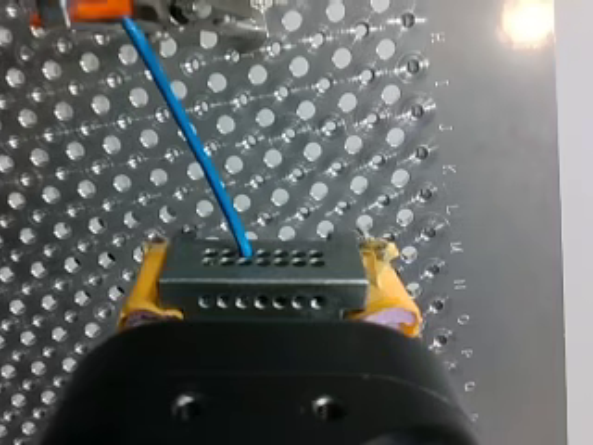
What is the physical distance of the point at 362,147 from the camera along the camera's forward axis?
0.929ft

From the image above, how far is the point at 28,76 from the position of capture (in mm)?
275

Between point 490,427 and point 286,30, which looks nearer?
point 286,30

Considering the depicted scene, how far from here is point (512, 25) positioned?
277 mm

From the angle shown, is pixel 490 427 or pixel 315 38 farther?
pixel 490 427

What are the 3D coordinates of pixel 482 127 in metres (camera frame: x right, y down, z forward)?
(0.093, -0.048, 0.288)

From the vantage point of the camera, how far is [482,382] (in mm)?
332

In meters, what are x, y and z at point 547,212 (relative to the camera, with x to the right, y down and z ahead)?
(0.131, -0.005, 0.302)

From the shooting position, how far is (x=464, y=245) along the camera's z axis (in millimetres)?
305

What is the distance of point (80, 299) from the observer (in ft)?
1.030

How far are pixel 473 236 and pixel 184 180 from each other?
15.7 cm

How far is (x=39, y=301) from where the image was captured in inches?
12.32

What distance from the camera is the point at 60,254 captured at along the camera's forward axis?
304mm

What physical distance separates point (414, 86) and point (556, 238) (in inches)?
4.46

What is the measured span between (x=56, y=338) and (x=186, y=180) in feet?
0.416

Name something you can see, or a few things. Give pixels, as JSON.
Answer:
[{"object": "thin blue cable", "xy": [173, 102]}, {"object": "orange clip", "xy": [93, 8]}, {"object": "dark grey connector", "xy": [260, 273]}]

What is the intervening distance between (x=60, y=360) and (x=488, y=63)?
286mm
